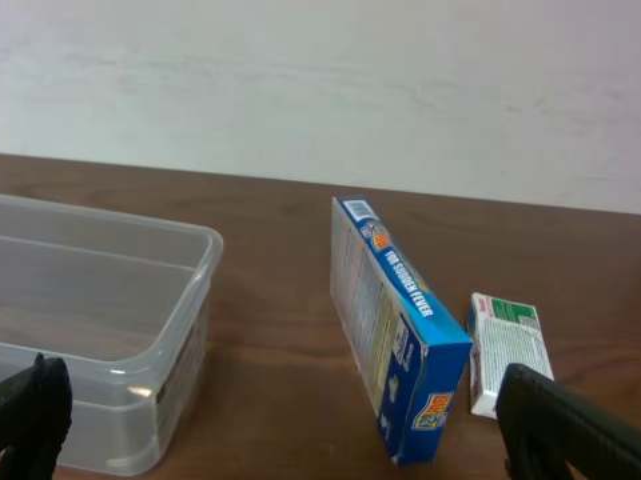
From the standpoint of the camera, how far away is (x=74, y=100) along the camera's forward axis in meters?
0.530

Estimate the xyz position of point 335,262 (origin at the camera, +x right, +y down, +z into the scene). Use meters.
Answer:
(0.012, 0.019, 0.374)

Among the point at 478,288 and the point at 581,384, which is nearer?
the point at 581,384

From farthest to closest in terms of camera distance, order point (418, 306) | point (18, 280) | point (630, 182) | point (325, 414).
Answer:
point (630, 182) → point (18, 280) → point (325, 414) → point (418, 306)

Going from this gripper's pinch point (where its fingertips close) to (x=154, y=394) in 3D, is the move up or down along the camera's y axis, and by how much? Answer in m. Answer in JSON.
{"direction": "down", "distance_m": 0.038}

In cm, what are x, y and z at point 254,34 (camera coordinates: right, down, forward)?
(-7.8, -24.2, 50.1)

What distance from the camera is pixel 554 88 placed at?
1.847 feet

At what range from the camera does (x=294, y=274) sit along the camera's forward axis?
425 millimetres

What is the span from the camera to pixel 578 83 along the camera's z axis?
56.0cm

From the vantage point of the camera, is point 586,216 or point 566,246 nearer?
point 566,246

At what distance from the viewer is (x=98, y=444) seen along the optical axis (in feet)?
0.715

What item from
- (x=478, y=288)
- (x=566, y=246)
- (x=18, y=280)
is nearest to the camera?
(x=18, y=280)

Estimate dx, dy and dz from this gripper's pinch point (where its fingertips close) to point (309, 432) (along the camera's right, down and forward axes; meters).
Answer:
(0.001, 0.090, 0.184)

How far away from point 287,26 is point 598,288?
447mm

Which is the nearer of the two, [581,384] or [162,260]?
[162,260]

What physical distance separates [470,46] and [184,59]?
1.127 feet

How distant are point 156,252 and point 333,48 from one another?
1.148ft

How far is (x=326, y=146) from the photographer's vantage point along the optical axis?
0.584 m

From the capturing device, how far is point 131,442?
0.711 ft

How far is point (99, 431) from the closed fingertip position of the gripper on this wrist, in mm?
167

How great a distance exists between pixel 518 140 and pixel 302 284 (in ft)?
1.238

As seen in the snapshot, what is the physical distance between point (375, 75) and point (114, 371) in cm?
47.2

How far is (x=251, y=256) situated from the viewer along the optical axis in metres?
0.443

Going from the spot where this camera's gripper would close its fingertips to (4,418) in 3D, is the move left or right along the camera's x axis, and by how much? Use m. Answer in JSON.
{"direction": "left", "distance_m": 0.046}

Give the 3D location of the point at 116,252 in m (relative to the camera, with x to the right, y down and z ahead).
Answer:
(-0.148, 0.009, 0.302)

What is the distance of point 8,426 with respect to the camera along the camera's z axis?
71mm

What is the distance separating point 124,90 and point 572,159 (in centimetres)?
59.8
